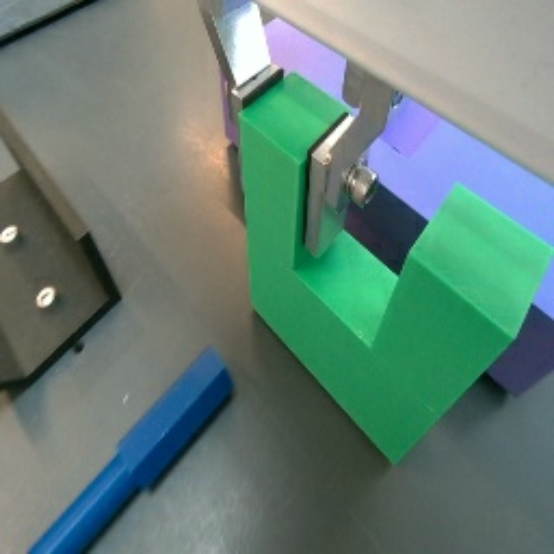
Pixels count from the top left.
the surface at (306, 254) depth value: 15.3 cm
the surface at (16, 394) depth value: 18.0 cm
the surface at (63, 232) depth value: 21.9 cm
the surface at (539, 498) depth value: 16.3 cm
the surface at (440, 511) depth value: 16.0 cm
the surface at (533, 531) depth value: 15.8 cm
